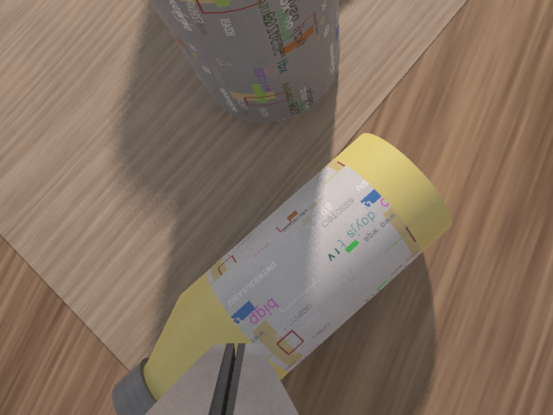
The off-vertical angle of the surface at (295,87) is 0 deg.
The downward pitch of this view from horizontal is 75 deg.
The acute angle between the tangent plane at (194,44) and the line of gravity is 0 deg.
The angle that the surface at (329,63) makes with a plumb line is 0 deg.
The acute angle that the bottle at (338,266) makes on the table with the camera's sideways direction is 41 deg.
